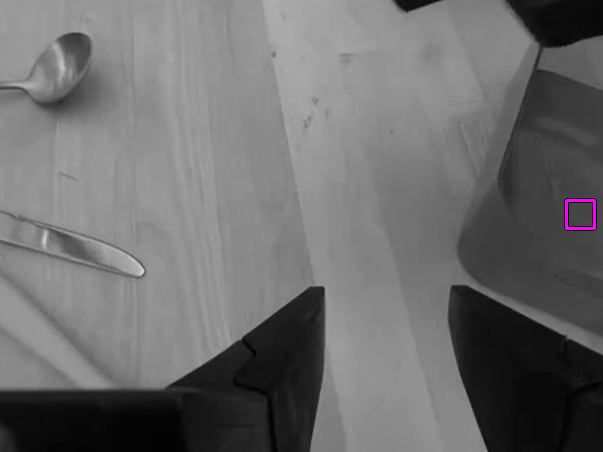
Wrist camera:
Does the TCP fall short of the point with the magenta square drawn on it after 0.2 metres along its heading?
no

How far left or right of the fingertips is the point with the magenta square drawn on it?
right by 0.131 metres

